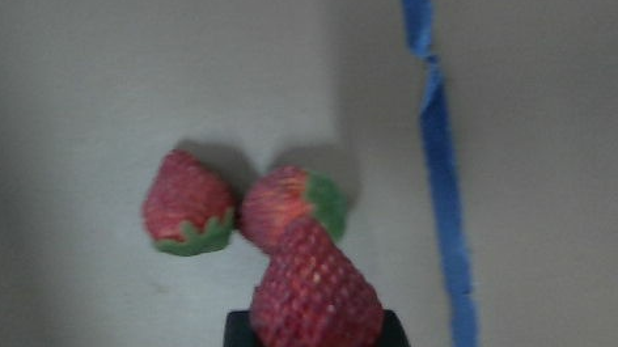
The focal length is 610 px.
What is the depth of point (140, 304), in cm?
23.5
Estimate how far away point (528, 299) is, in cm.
21.1
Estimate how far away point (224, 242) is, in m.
0.205
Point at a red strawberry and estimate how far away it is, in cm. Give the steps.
Position in the image: (317, 312)
Endpoints: (258, 286), (376, 345)
Apparent size = √((376 − 258)² + (345 − 286)²) = 132 px
Real size ≈ 3.0 cm
Distance = focal length × real size ÷ apparent size = 610 × 3.0 ÷ 132 = 13.9 cm
